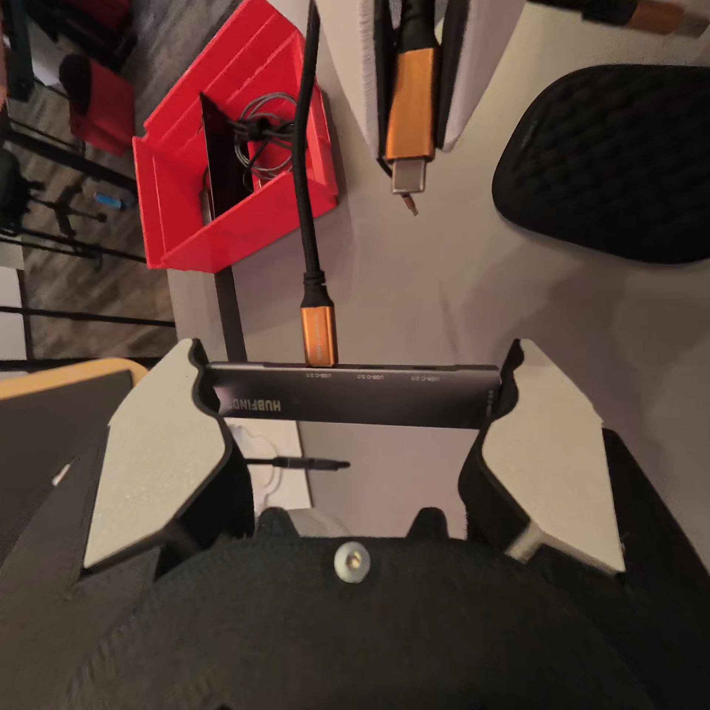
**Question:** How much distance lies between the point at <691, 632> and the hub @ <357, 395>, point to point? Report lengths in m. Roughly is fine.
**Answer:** Measured point to point, the point at <691, 632> and the hub @ <357, 395> are 0.08 m apart.

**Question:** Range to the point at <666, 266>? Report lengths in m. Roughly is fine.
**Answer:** The distance from the camera to the point at <666, 266> is 0.23 m.

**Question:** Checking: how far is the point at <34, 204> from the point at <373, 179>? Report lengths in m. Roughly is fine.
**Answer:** The 3D distance between the point at <34, 204> and the point at <373, 179> comes to 4.86 m.

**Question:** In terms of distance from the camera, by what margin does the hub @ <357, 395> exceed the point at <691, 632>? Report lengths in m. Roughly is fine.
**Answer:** Along the optical axis, the hub @ <357, 395> lies beyond the point at <691, 632> by 0.06 m.

